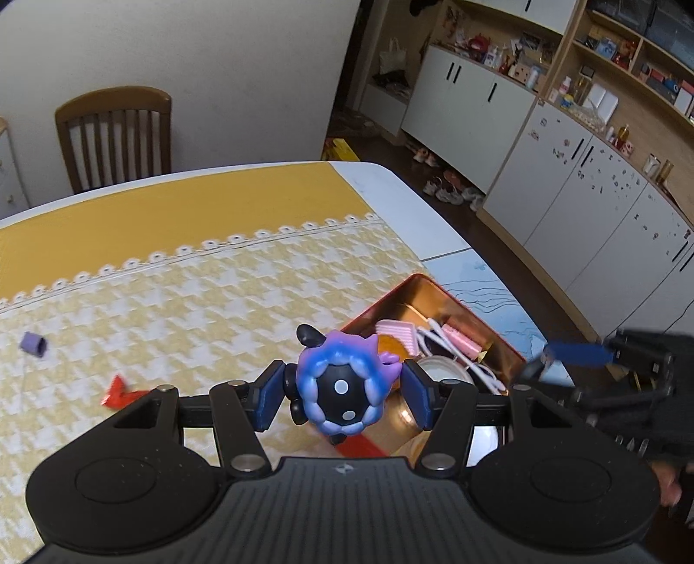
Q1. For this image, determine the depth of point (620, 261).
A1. It's about 129.2 centimetres away.

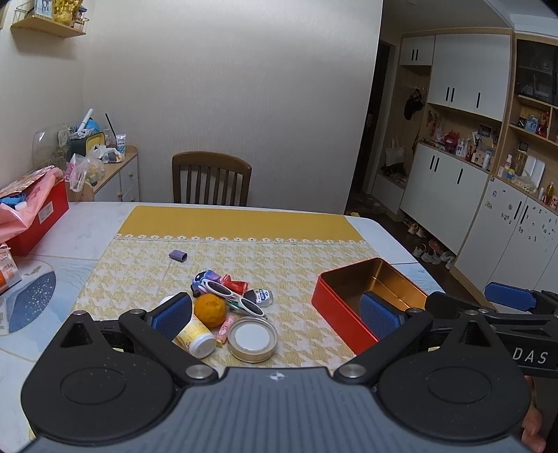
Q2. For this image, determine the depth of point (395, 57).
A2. It's about 245.7 centimetres away.

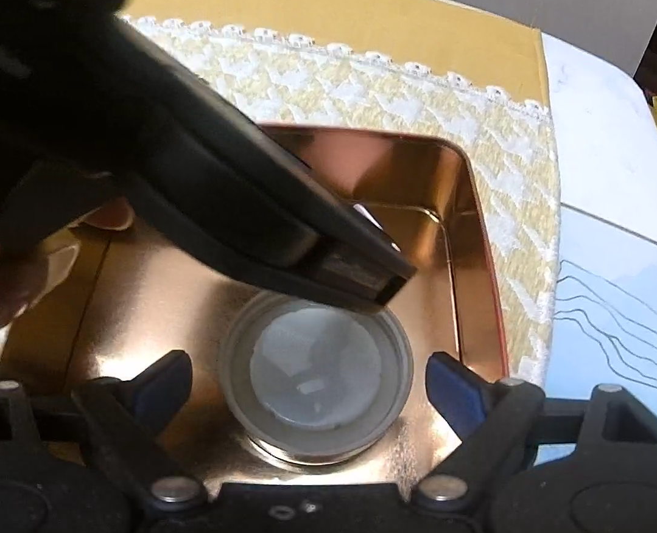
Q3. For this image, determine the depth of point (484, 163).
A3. It's about 29.0 centimetres away.

